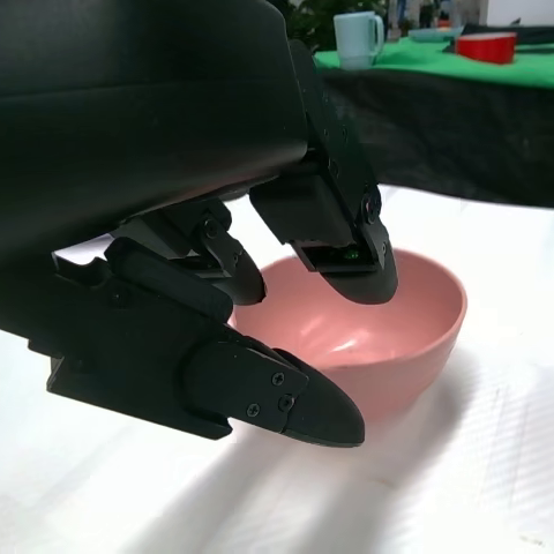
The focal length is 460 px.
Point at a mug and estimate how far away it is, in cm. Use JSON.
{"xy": [357, 34], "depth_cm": 78.8}
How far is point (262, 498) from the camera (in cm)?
19.9
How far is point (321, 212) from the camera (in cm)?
11.8
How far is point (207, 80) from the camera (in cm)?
6.8
